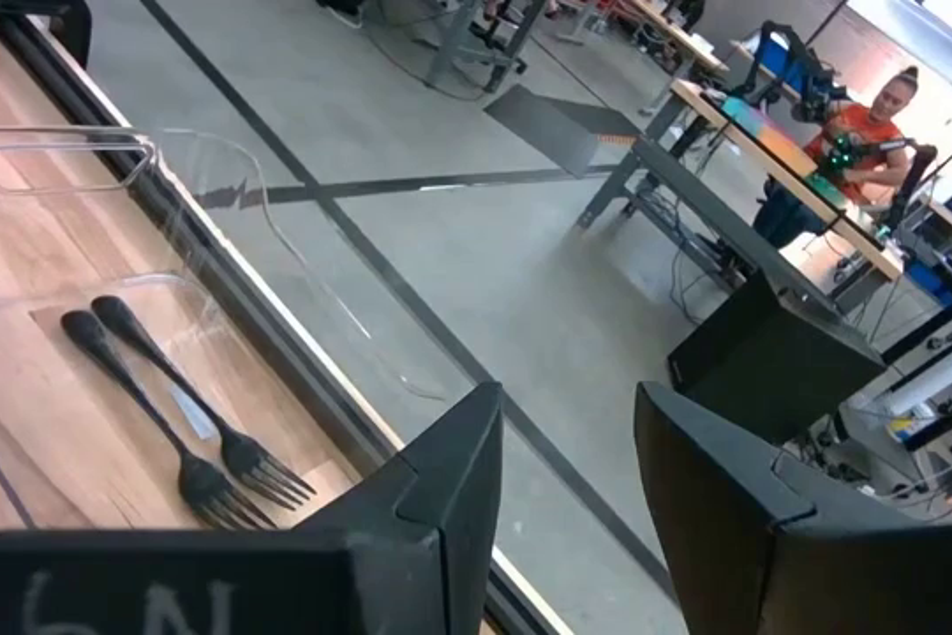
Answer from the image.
Input: If a pan meant to centre the black handle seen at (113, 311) went the wrong way, which edge of the view would the black handle drift toward, right or left?
Output: left
Input: If the wrist camera were remounted upside down, on which side of the black handle would the gripper show up in its photos, right or left?
Output: left
